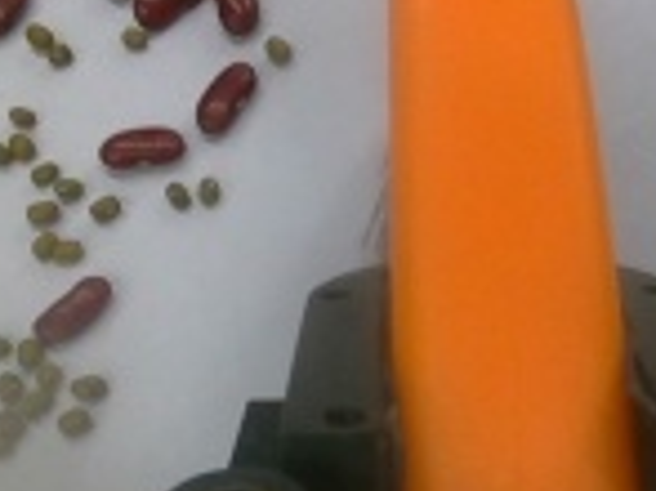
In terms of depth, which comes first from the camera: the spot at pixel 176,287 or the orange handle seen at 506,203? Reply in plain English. Comparing how far the spot at pixel 176,287 and the orange handle seen at 506,203 are from the camera, the nearer is the orange handle seen at 506,203.
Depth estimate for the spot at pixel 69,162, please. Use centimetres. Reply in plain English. Relative to the camera, the spot at pixel 69,162 sits at a depth of 18.4 cm.
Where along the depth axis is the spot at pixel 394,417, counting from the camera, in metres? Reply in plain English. The distance from the camera to the spot at pixel 394,417 is 0.078 m.
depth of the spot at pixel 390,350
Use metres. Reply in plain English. The spot at pixel 390,350 has a depth from the camera of 0.085 m.
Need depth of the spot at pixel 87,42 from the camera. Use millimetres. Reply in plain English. Measured from the camera, the spot at pixel 87,42 is 197 mm away.
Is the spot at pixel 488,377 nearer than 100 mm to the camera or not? Yes
